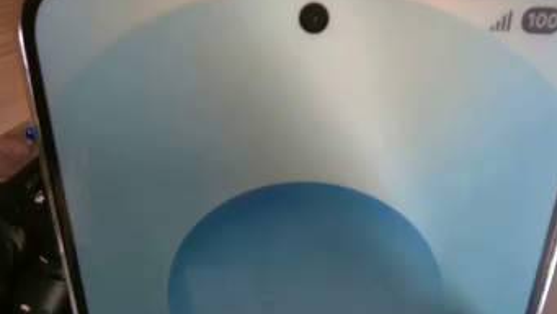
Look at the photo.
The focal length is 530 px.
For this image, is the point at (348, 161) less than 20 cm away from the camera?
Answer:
yes
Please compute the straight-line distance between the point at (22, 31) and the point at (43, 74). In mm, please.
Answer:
5 mm
